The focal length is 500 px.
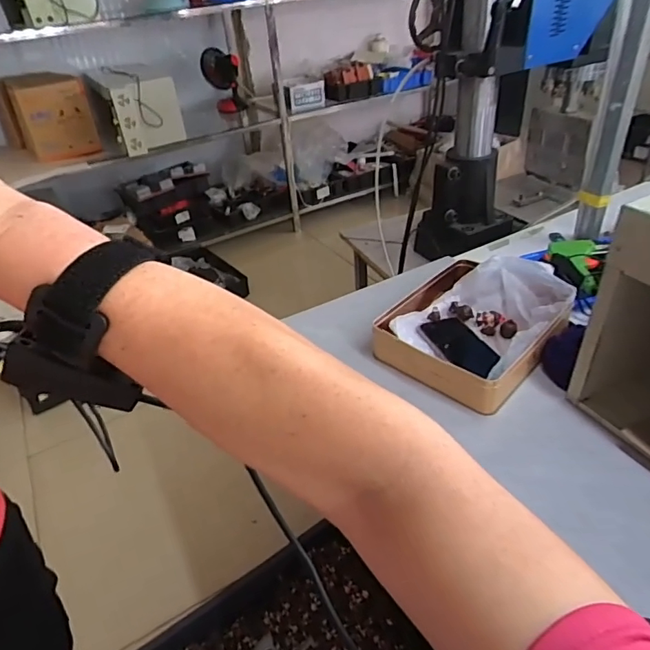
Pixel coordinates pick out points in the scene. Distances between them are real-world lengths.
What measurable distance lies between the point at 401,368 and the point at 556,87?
938mm

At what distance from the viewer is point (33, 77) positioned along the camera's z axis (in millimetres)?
2019

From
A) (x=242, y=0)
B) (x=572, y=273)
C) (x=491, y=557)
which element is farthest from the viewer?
(x=242, y=0)

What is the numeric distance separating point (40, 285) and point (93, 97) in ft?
8.133

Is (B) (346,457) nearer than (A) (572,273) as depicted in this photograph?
Yes

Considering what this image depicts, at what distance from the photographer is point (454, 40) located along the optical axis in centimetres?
104.8

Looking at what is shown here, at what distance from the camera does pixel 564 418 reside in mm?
668

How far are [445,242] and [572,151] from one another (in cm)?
42.4

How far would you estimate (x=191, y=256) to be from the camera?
2.588 m

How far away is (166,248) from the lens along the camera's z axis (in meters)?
2.544

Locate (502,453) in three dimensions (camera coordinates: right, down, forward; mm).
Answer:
(235, 170, 657)

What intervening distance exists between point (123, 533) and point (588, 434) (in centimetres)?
118.2

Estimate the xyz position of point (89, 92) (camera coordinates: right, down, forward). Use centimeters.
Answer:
(-106.0, -104.7, 224.1)

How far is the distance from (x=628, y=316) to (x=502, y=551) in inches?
22.53

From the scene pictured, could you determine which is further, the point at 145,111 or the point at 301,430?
the point at 145,111

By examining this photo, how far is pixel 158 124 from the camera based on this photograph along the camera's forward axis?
2.258 m

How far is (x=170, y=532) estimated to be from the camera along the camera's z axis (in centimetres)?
132.5

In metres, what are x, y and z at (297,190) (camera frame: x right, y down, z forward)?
(-0.159, -0.769, 2.842)

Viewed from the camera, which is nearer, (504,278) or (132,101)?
(504,278)

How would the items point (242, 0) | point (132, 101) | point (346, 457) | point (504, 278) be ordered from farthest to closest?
point (242, 0) → point (132, 101) → point (504, 278) → point (346, 457)

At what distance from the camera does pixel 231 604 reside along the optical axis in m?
1.167

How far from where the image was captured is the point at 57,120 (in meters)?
2.074

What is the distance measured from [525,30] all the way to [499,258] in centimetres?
53.1
